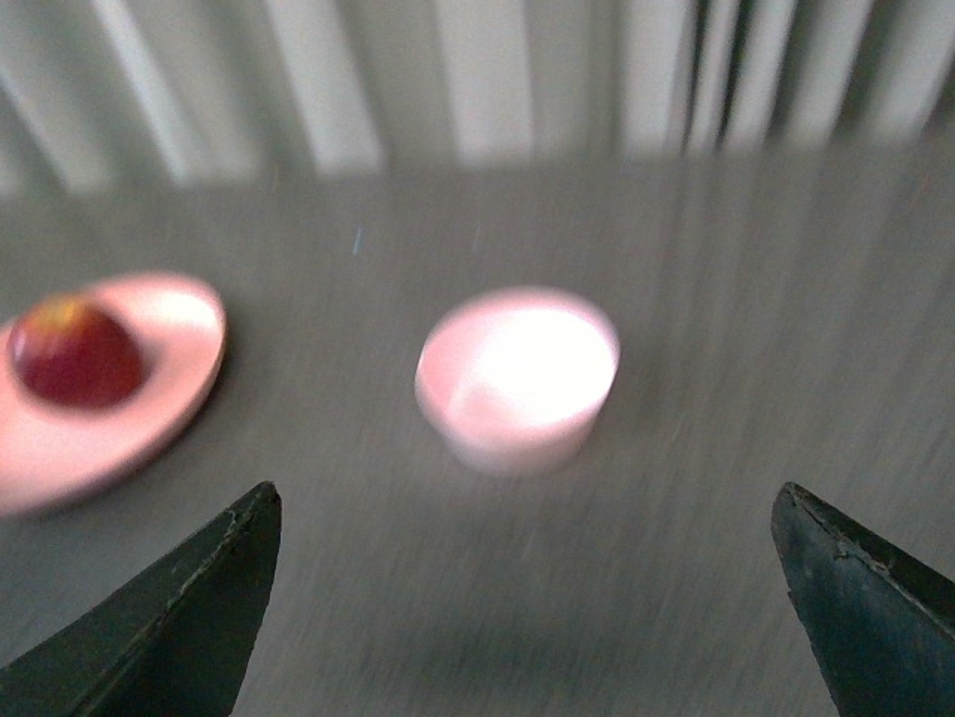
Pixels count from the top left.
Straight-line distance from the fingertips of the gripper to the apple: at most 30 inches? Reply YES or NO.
YES
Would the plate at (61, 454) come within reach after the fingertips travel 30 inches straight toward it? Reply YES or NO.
YES
